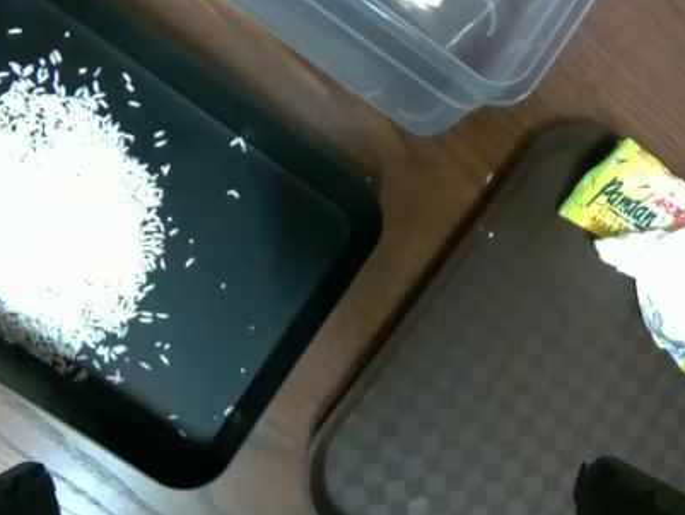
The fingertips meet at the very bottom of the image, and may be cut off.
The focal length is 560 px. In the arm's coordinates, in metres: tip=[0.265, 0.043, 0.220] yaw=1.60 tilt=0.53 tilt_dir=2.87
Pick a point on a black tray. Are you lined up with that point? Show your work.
Black tray: at (281, 242)
Going straight down, the gripper lands at: (245, 369)
Offset right in the image ≈ 0.019 m
Offset up in the image ≈ 0.073 m
Image right, in the arm's axes = (cos(yaw), sin(yaw)) = (cos(1.60), sin(1.60)) = (-0.029, 1.000)
Image up, in the arm's axes = (-sin(yaw), cos(yaw)) = (-1.000, -0.029)
Move = offset right · image right + offset up · image up = 0.019 · (-0.029, 1.000) + 0.073 · (-1.000, -0.029) = (-0.074, 0.017) m
Target = tip + move = (0.265, 0.043) + (-0.074, 0.017) = (0.191, 0.060) m
Length of the move = √((-0.074)² + 0.017²) = 0.076 m
Lined up (within 0.02 m)? 0.076 ≥ 0.02, so no
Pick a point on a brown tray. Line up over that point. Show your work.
Brown tray: at (520, 384)
Going straight down, the gripper lands at: (245, 369)
Offset right in the image ≈ 0.167 m
Offset up in the image ≈ -0.010 m
Image right, in the arm's axes = (cos(yaw), sin(yaw)) = (cos(1.60), sin(1.60)) = (-0.029, 1.000)
Image up, in the arm's axes = (-sin(yaw), cos(yaw)) = (-1.000, -0.029)
Move = offset right · image right + offset up · image up = 0.167 · (-0.029, 1.000) + (-0.010) · (-1.000, -0.029) = (0.005, 0.167) m
Target = tip + move = (0.265, 0.043) + (0.005, 0.167) = (0.270, 0.210) m
Length of the move = √(0.005² + 0.167²) = 0.167 m
Lined up before the move (within 0.02 m)? 0.167 ≥ 0.02, so no
